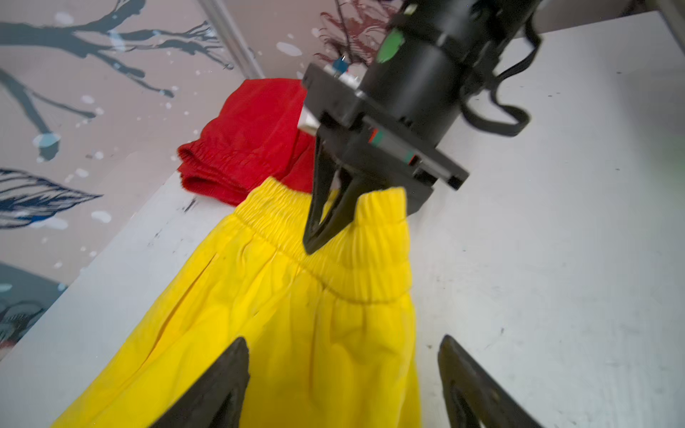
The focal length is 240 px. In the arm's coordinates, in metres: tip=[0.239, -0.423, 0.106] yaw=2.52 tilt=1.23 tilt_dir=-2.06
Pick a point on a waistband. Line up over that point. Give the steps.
Waistband: pixel (280, 223)
Where the gripper would land: (389, 387)
Offset right in the image ≈ -0.081 m
Offset up in the image ≈ 0.125 m
Image right, in the arm's axes = (cos(yaw), sin(yaw)) = (cos(2.52), sin(2.52)) = (-0.813, 0.582)
Image up, in the arm's axes = (-sin(yaw), cos(yaw)) = (-0.582, -0.813)
Move = offset right × image right + offset up × image up = -0.081 × (-0.813, 0.582) + 0.125 × (-0.582, -0.813) = (-0.007, -0.149) m
New position = tip + move = (0.239, -0.423) + (-0.007, -0.149) = (0.232, -0.572) m
Length of the move = √((-0.007)² + (-0.149)²) = 0.149 m
Lined up already (within 0.02 m)? 0.149 ≥ 0.02, so no
